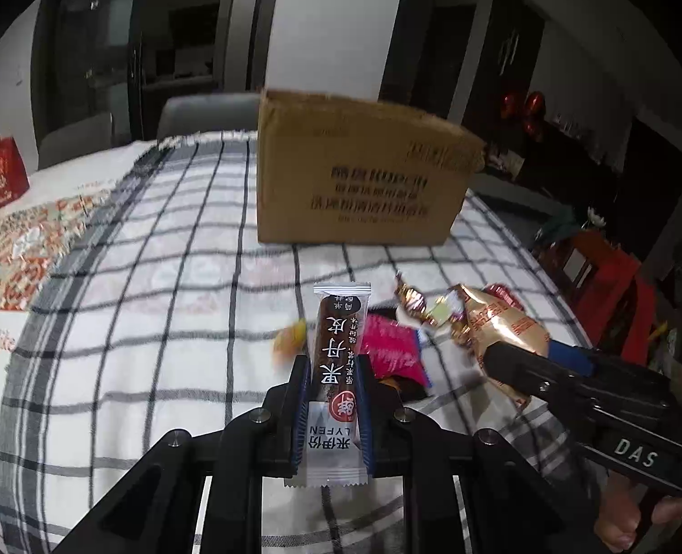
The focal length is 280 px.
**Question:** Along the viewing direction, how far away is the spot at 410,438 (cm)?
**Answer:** Approximately 6.6 centimeters.

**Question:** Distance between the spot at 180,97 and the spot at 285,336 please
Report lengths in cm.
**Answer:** The distance is about 78.5 centimeters.

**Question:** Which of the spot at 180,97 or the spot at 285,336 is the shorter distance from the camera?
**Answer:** The spot at 285,336 is closest.

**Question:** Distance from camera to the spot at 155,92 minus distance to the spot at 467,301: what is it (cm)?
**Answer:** About 199.5 centimeters further away.

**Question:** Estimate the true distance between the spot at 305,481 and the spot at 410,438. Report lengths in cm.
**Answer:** 5.6 centimeters or so.

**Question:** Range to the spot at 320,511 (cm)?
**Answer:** Estimated at 12.3 centimeters.

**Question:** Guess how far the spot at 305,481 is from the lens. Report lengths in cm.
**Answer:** 9.0 centimeters or so.

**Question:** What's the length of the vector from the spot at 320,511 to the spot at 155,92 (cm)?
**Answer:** About 371.2 centimeters.

